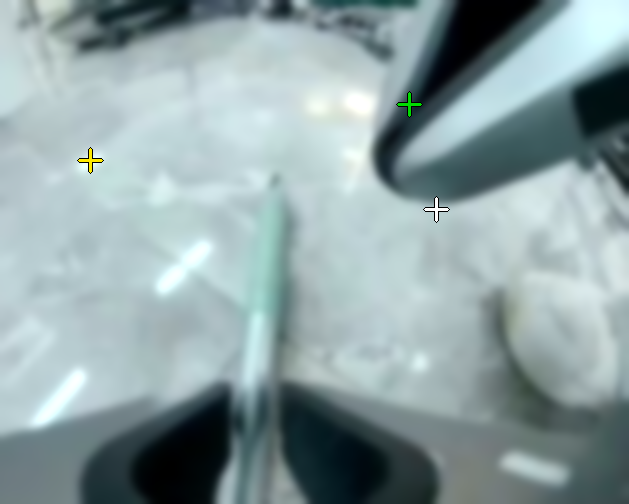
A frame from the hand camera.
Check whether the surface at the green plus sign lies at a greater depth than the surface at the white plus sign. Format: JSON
{"answer": false}
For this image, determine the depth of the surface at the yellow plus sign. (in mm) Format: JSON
{"answer_mm": 185}
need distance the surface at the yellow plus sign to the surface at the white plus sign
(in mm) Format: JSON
{"answer_mm": 344}
